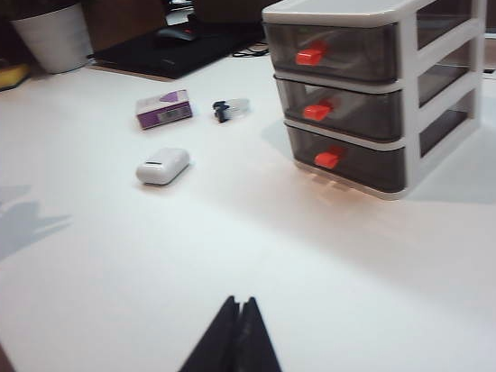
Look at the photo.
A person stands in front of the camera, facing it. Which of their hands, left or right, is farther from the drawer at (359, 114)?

Right.

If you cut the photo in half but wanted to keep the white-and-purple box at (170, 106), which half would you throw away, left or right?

Right.

